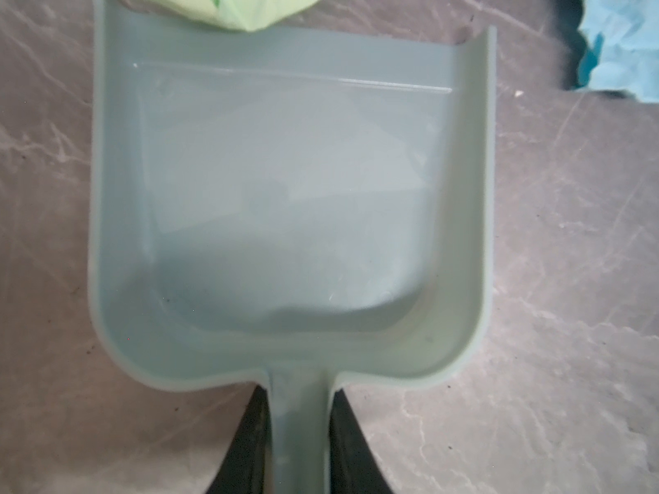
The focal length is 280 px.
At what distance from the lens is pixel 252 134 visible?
101mm

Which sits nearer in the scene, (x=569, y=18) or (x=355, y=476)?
(x=355, y=476)

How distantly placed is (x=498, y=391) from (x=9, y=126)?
20.9 cm

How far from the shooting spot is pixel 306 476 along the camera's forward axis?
8.0cm

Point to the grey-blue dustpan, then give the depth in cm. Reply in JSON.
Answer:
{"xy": [288, 192], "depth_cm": 10.6}

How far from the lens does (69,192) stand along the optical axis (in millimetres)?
86

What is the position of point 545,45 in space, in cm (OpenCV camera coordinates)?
(8.3, -7.3, 11.7)

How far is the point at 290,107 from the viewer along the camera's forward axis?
10.3 centimetres

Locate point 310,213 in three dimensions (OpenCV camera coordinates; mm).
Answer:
(-8, -12, 108)

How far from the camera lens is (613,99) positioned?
126 millimetres

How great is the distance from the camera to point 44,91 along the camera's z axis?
82mm

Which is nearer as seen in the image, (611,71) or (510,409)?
(611,71)

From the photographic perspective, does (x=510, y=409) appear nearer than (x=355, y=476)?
No

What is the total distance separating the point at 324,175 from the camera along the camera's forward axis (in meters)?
0.108

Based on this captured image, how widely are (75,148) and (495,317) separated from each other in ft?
0.563

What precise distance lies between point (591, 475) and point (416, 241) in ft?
0.436

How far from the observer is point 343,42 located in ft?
0.342

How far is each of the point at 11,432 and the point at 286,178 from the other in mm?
135
